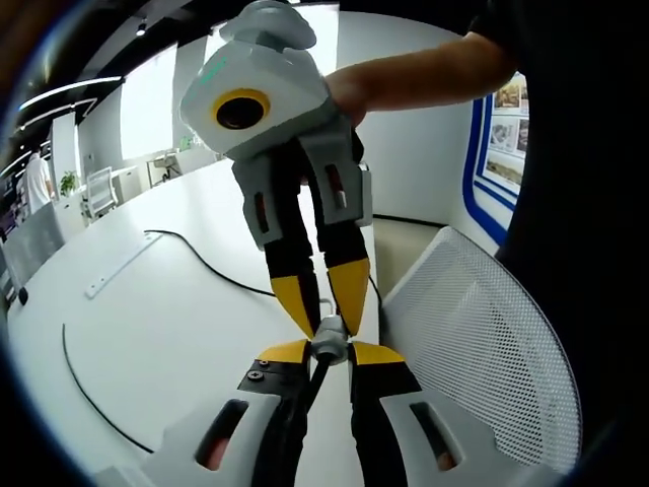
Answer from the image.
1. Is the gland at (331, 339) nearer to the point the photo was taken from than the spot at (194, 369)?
yep
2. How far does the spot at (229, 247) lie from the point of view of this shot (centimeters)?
44.7 cm
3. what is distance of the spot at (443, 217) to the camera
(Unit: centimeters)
234.7 cm
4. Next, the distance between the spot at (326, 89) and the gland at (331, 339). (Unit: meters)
0.134 m
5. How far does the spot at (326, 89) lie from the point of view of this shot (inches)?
3.5 in
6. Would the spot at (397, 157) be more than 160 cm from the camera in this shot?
yep
